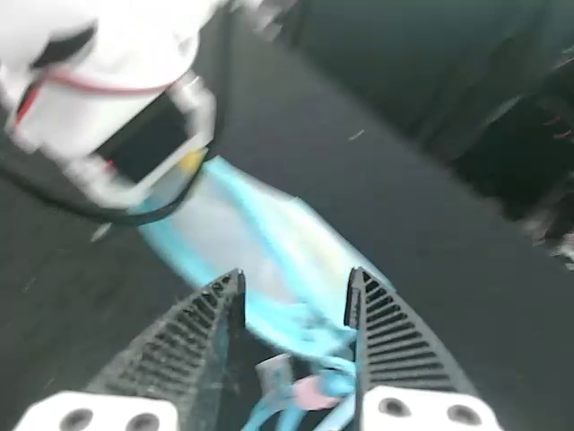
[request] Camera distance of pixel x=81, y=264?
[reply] 30 cm
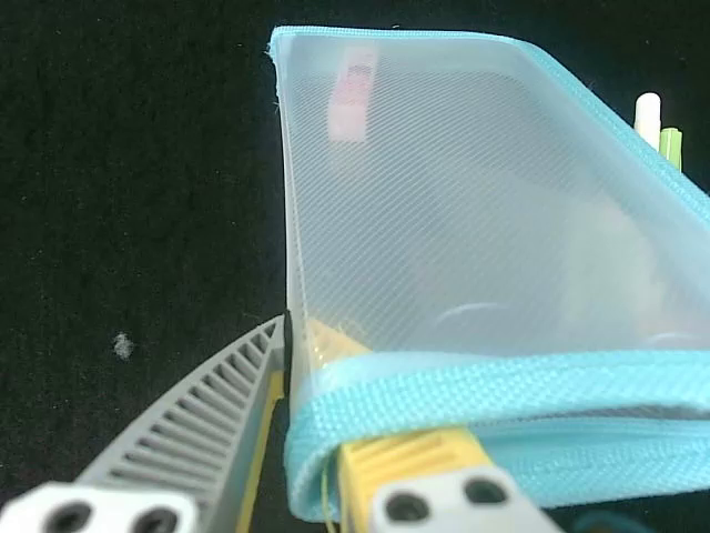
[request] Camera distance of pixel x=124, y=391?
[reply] 24 cm
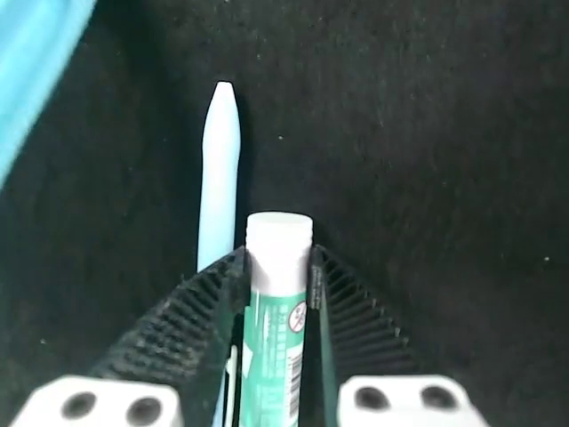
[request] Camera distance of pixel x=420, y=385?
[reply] 8 cm
